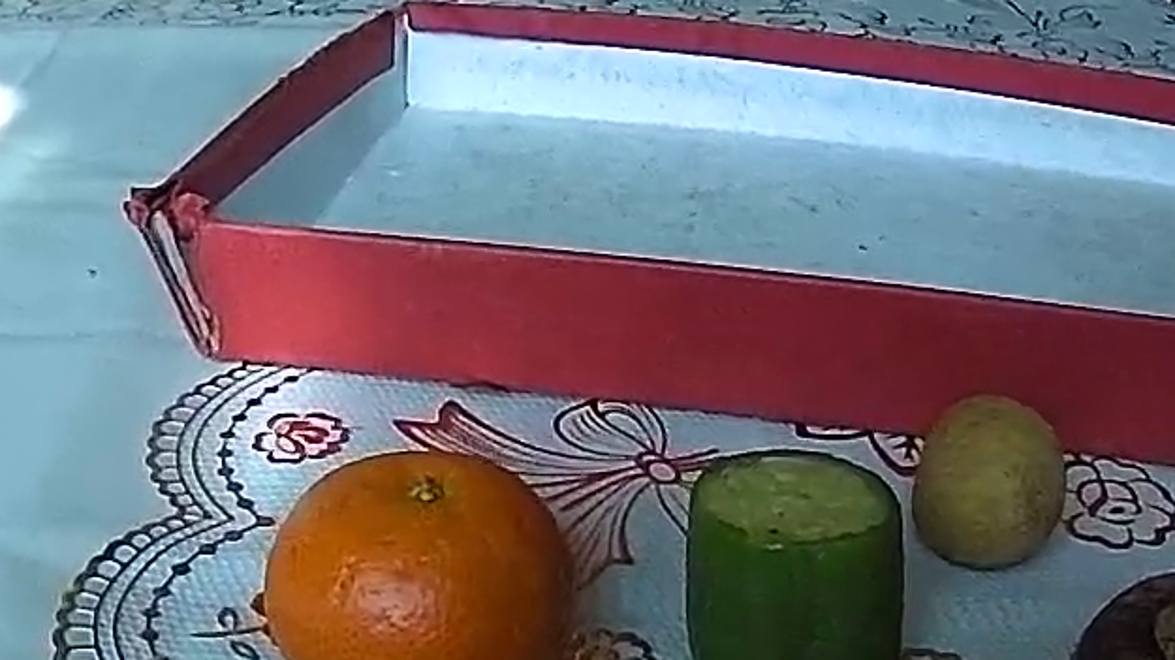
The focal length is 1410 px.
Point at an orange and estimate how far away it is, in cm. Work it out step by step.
Pixel: (414, 585)
Edges: (266, 577), (568, 612)
Span in the image = √((568 − 266)² + (612 − 577)²) = 304 px
Physical span ≈ 4.1 cm
Distance = focal length × physical span ÷ span in the image = 1410 × 4.1 ÷ 304 = 19.0 cm
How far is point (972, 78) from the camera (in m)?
0.399
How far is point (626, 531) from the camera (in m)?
0.239
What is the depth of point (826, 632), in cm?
19.4
